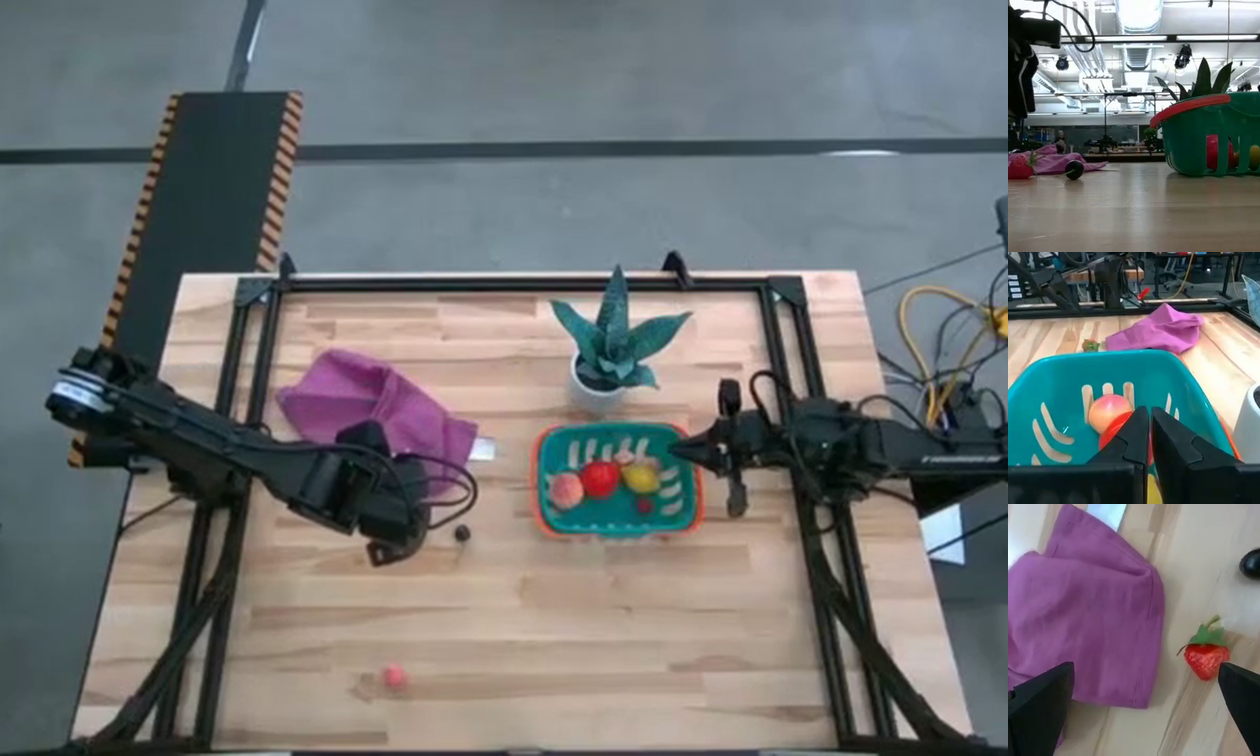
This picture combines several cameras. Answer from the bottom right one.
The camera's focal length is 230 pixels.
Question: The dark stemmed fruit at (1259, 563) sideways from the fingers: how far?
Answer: Right 3.5 inches.

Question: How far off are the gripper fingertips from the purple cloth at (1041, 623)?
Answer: 5.3 inches.

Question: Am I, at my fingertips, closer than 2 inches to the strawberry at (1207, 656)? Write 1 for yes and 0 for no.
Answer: 0

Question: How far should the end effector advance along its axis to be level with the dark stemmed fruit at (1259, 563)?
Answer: 3.2 inches.

